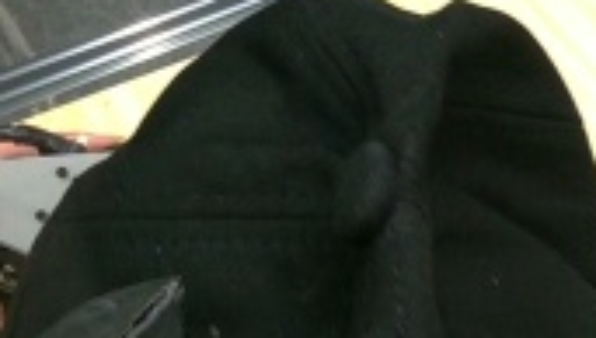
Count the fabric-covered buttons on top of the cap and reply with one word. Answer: One
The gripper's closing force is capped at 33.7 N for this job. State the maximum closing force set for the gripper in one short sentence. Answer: The maximum closing force is 33.7 N.
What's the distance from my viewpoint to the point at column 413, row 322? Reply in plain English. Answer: Approximately 10.7 centimetres.
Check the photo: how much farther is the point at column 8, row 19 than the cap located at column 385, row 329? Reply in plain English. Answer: Around 138.8 centimetres, I think.
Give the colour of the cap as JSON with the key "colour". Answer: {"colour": "black"}
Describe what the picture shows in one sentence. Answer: A close-up of a dark fabric cap with stitched seams and a button on top, lying on a pale wood-like surface near a metallic strip and a grey plate with small holes.
